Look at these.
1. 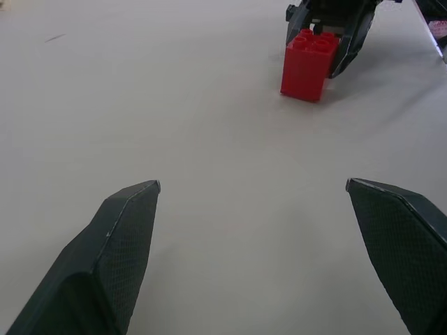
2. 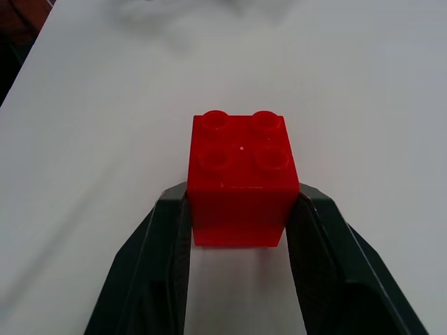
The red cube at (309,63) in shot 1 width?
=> approx. 3.3 cm
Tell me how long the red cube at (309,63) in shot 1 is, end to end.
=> approx. 4.8 cm
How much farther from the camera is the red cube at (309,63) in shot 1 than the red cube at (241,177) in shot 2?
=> 11.9 cm
